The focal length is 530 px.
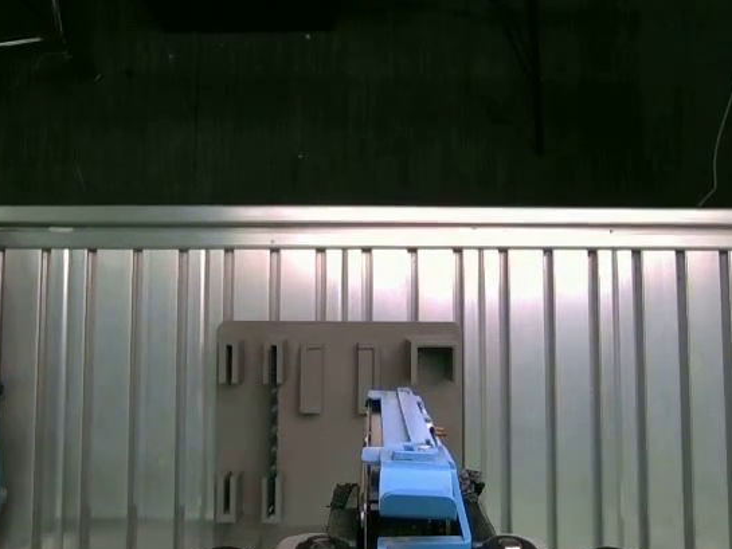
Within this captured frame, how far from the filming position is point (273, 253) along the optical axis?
465 mm

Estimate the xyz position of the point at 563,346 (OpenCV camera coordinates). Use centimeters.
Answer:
(17.2, 6.3, 45.9)

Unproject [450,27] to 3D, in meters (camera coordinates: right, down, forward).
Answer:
(0.206, -0.601, 1.294)

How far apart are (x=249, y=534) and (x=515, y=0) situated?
4.351 feet

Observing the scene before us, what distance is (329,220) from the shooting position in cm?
46.1

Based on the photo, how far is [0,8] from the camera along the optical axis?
1.226 m

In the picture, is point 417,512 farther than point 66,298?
No

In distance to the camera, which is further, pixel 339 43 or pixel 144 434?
pixel 339 43

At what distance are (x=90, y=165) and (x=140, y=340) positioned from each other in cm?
99.2

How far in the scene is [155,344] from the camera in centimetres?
45.4

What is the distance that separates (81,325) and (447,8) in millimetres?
1177

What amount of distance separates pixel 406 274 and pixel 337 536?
1.152 feet

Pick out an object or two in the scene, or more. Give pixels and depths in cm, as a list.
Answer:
- disk (403, 446): 15.5 cm
- table (615, 400): 45.6 cm
- grey fixture (321, 466): 43.9 cm

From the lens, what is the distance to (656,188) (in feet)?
4.194

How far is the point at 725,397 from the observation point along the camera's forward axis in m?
0.457

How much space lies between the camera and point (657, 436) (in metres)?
0.454

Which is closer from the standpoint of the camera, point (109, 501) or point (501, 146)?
point (109, 501)

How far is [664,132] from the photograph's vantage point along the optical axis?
128.9cm
